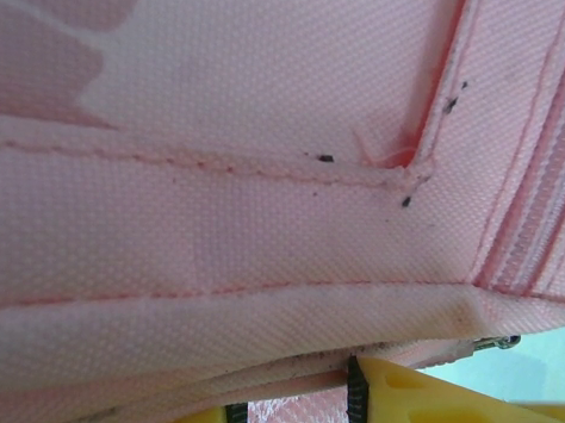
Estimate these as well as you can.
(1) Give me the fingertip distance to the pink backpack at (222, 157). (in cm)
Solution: roughly 4.9 cm
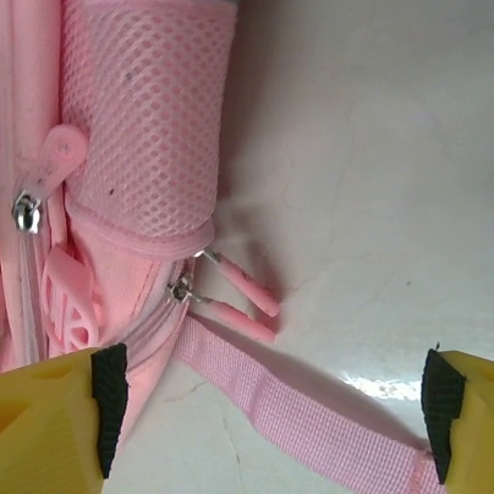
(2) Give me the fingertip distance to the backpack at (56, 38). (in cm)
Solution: roughly 11.2 cm
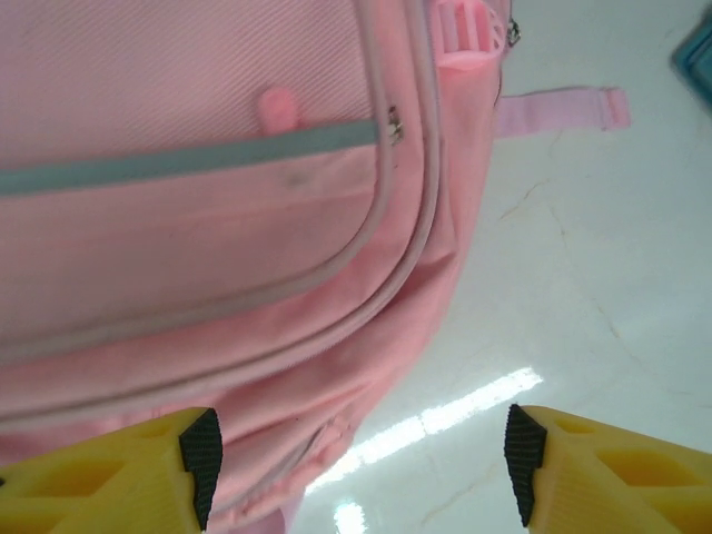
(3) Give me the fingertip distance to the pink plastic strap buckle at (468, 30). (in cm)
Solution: roughly 18.0 cm
